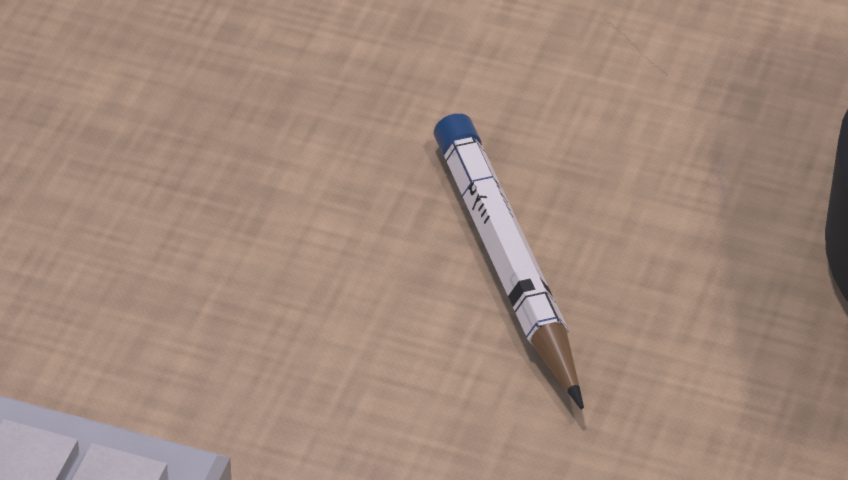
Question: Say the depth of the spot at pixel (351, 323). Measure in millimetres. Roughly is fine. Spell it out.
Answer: Six hundred sixty-six millimetres.

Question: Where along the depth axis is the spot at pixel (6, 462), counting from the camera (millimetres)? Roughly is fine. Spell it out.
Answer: Six hundred fifteen millimetres.

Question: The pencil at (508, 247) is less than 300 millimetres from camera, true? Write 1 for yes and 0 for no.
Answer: 0

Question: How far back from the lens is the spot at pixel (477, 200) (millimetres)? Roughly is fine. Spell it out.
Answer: Six hundred eighty-two millimetres.

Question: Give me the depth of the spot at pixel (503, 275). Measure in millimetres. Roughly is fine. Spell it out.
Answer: Six hundred sixty-eight millimetres.

